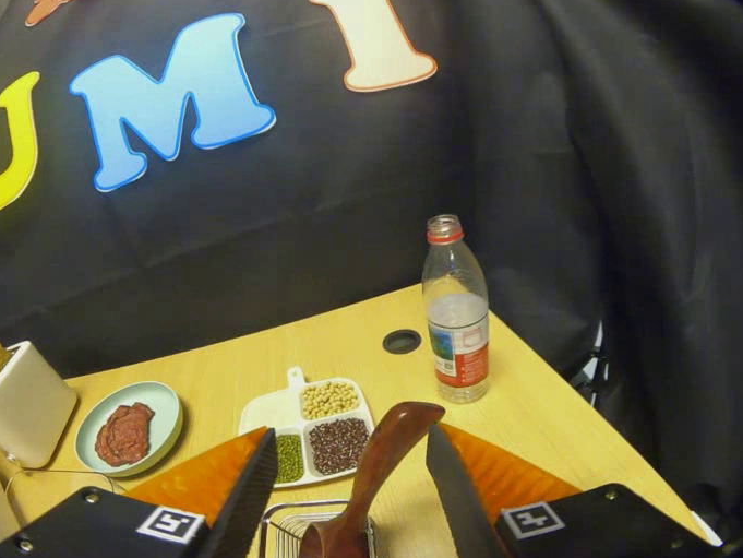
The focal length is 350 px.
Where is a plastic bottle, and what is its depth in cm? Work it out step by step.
Location: (456, 288)
Edge pixels: (425, 312), (487, 304)
Apparent span = √((487 - 425)² + (312 - 304)²) = 63 px
Actual span ≈ 5.5 cm
Distance = focal length · actual span / apparent span = 350 · 5.5 / 63 = 30.6 cm
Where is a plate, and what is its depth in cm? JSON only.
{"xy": [151, 392], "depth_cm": 45.4}
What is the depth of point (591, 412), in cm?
26.3
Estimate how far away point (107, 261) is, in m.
0.537
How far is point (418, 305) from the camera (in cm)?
55.3
